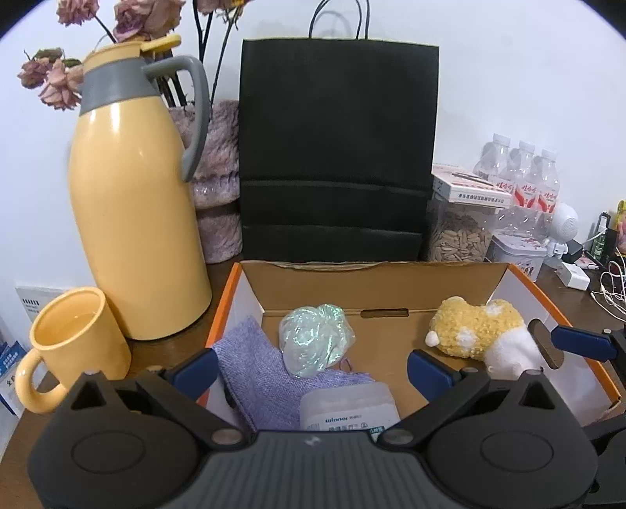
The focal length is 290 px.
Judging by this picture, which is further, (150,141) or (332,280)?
(332,280)

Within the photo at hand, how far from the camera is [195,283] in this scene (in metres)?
0.310

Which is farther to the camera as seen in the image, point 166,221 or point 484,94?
point 484,94

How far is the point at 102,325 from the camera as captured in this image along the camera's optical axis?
21.2 centimetres

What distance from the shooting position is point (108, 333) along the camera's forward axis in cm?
22.1

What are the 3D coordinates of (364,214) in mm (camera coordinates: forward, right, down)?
(384, 69, -93)

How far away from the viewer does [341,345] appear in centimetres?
23.4

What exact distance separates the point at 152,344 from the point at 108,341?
6.7 centimetres

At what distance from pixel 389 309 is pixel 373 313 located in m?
0.022

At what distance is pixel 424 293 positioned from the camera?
1.063 ft

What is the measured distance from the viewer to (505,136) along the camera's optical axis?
36.7 cm

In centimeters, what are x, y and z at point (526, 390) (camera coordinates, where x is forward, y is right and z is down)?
(7.1, 6.9, 3.5)

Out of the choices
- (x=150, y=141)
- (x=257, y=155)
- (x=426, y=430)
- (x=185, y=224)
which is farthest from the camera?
(x=257, y=155)

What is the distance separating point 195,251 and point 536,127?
0.624 metres

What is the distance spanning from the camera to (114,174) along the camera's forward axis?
0.199 m

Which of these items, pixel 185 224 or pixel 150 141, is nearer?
pixel 150 141

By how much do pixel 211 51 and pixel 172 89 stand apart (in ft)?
0.357

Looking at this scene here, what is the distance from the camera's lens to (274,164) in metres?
0.356

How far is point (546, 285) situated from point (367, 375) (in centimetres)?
39.9

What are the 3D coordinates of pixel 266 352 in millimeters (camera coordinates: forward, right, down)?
(262, -43, 65)

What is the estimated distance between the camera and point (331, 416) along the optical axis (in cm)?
16.9

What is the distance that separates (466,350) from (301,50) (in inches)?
15.45

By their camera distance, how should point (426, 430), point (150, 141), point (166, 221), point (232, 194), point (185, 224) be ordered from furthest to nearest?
point (232, 194)
point (185, 224)
point (166, 221)
point (150, 141)
point (426, 430)
